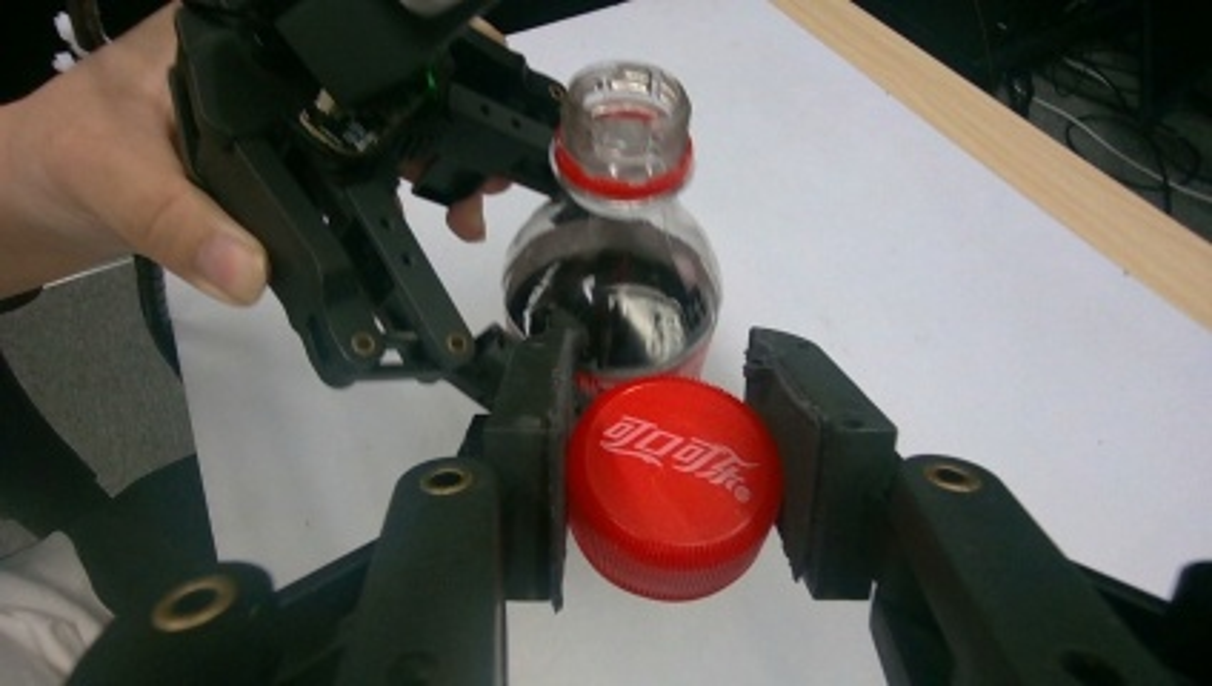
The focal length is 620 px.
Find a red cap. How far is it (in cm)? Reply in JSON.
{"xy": [676, 475], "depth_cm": 8.1}
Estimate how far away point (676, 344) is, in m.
0.160
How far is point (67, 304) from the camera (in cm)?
122.2
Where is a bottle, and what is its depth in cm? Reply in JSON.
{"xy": [607, 258], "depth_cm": 15.3}
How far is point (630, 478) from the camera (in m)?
0.080
